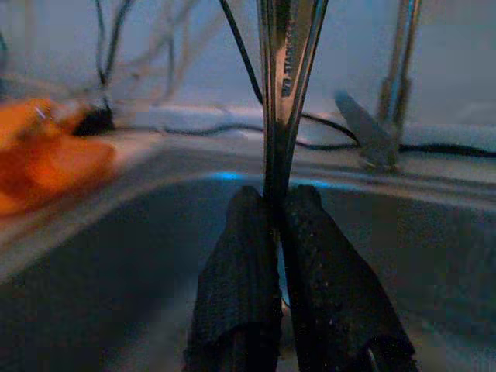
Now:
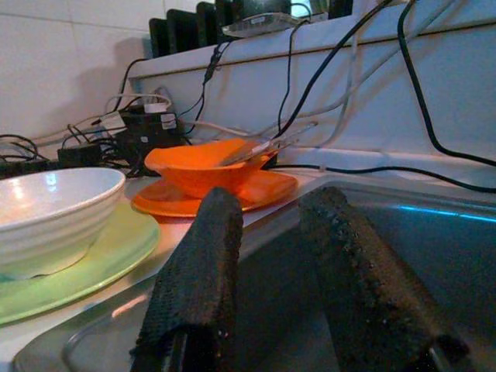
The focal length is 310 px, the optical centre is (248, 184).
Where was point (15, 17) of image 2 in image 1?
out of view
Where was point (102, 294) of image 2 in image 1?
out of view
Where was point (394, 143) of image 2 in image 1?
[235, 98]
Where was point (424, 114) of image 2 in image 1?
[249, 65]
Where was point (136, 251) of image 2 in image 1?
out of view
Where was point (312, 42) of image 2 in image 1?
out of view
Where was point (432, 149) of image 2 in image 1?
hidden
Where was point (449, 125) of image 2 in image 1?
hidden
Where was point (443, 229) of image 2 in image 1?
hidden
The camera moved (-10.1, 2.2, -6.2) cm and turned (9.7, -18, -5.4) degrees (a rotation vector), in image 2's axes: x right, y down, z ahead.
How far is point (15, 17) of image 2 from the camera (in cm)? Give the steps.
Same point in image 1: out of view, so can't triangulate
Estimated depth ≈ 66.4 cm
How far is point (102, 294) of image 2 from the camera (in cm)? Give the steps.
Same point in image 1: out of view, so can't triangulate
Estimated depth ≈ 24.1 cm
